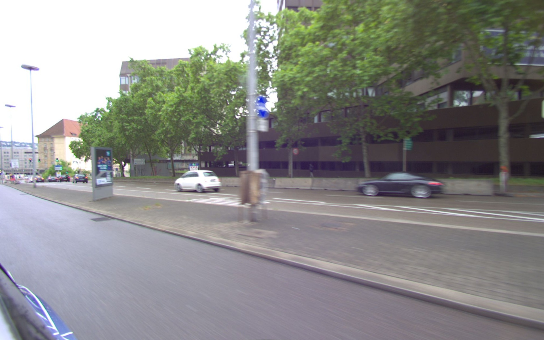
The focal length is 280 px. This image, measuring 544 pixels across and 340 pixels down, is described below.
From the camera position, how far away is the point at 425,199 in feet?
42.4

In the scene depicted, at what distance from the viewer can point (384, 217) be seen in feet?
25.9

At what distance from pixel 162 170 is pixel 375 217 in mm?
56679

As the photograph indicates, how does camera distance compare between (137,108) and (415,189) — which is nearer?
(415,189)

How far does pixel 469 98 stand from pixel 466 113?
15.5 ft

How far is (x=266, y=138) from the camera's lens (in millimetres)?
37238

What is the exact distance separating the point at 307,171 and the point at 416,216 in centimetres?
2426

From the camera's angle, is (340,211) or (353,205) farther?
(353,205)

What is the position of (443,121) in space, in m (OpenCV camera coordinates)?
(14.25, -3.77, 22.93)

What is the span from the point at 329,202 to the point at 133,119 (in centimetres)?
3352

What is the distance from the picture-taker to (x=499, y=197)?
13.6m

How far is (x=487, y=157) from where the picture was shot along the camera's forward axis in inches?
826

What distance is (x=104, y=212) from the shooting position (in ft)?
34.5

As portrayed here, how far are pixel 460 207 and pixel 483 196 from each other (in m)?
5.93

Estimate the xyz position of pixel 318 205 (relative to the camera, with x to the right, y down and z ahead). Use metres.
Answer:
(2.05, 1.44, 11.41)

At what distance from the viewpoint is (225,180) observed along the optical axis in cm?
1860

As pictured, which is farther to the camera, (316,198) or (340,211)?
(316,198)

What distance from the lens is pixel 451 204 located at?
11.0 meters

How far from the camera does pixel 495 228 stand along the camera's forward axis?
621 centimetres

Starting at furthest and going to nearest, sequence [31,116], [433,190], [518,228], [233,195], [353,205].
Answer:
[31,116] → [233,195] → [433,190] → [353,205] → [518,228]

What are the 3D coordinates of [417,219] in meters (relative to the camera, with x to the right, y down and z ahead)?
(4.01, 1.31, 7.59)

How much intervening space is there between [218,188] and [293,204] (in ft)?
25.0

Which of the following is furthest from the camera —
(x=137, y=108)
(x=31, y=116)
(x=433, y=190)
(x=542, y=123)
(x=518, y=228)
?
(x=137, y=108)
